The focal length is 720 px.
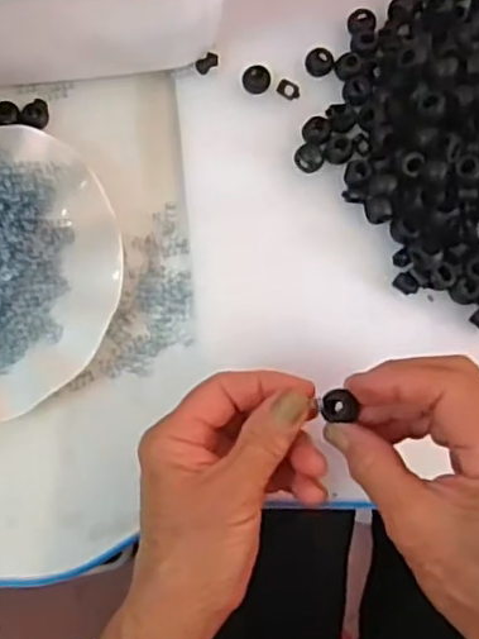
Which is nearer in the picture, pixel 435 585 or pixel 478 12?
pixel 435 585

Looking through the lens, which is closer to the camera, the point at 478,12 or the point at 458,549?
the point at 458,549

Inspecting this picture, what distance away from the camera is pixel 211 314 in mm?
425

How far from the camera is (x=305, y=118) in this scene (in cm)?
45.8

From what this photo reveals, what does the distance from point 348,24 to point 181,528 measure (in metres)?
0.340

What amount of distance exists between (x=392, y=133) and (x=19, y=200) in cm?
22.8

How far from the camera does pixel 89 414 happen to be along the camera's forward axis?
40.2 cm

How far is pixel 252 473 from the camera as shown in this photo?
33.5 cm

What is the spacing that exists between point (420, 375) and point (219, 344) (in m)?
0.132

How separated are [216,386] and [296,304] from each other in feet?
0.298

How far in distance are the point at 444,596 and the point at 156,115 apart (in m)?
0.321

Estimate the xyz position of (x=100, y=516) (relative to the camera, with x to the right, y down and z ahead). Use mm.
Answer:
(-77, 109, 389)

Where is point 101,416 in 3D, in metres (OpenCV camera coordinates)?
(-0.080, 0.056, 0.403)

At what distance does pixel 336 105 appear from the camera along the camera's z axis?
450 mm

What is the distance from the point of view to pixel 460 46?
17.92 inches

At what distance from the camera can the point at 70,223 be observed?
41.9 cm

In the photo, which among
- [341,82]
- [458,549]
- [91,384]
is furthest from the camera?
[341,82]

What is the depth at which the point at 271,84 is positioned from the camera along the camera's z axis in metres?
0.463

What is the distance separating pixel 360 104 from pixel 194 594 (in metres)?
0.306

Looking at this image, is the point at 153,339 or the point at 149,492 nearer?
the point at 149,492

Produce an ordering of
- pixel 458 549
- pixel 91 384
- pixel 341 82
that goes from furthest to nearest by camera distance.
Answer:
1. pixel 341 82
2. pixel 91 384
3. pixel 458 549

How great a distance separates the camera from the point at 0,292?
39.7 cm

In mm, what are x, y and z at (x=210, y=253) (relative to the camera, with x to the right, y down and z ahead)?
(-19, -40, 434)
